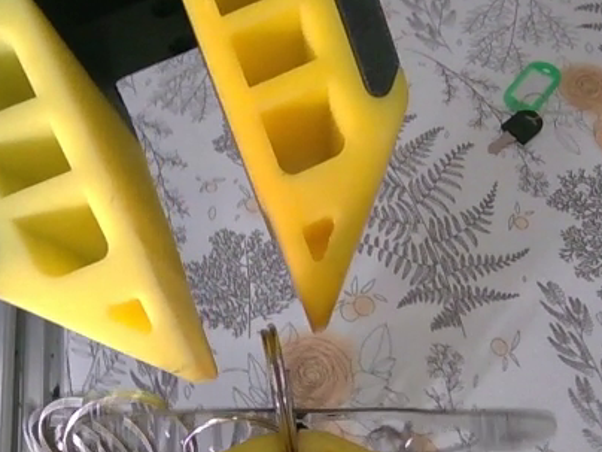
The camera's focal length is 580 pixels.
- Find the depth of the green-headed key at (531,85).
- About 0.365 metres from the camera.
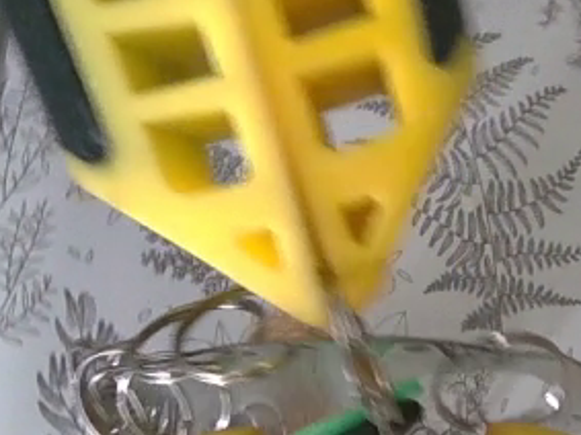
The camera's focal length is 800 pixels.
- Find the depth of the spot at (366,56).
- About 0.093 metres from the camera.
